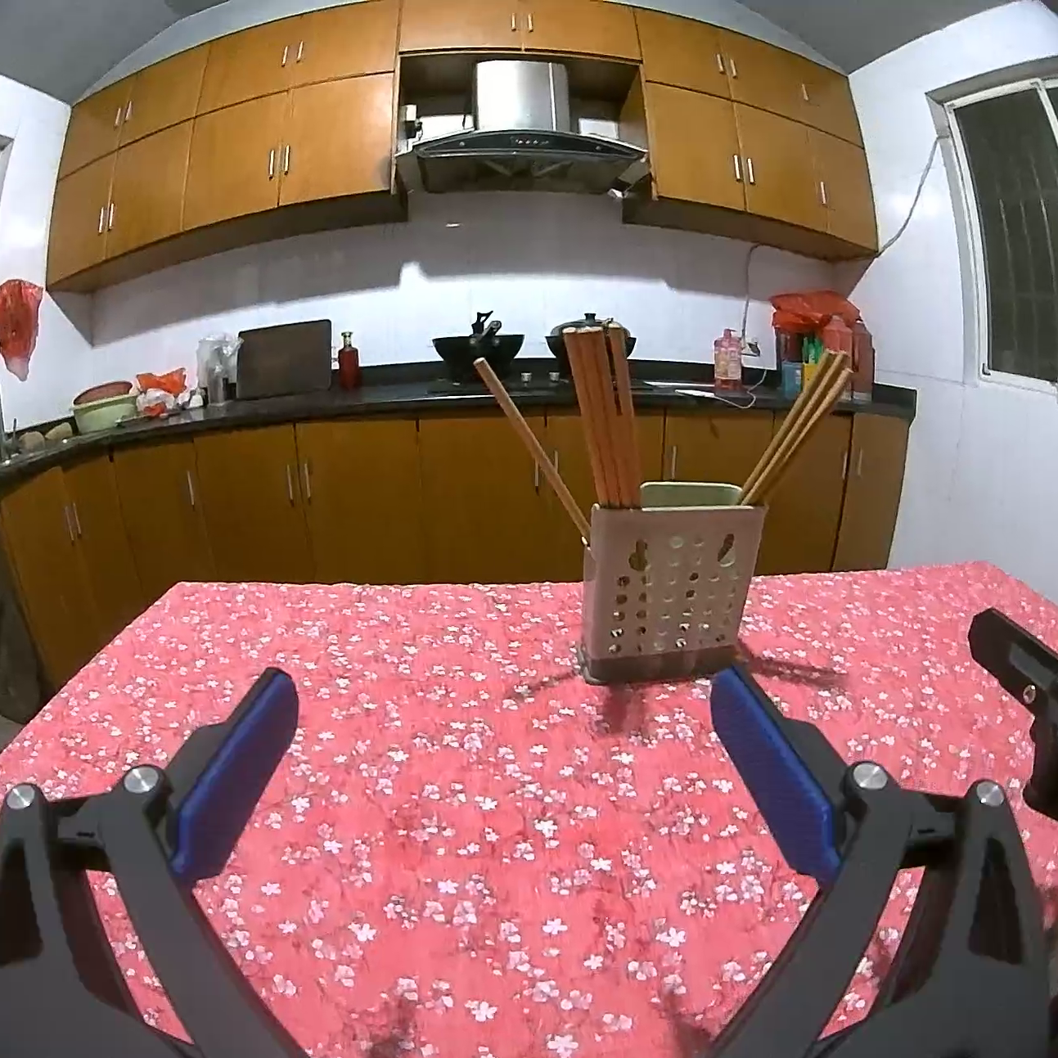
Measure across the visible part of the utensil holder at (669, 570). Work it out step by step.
Physical span ≈ 15.9 cm
Edges: (665, 679), (678, 482)
Span in the image = sqrt((678 - 665)^2 + (679 - 482)^2) = 197 px
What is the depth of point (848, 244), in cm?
152.1
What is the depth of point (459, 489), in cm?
151.6
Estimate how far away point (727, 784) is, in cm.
26.4
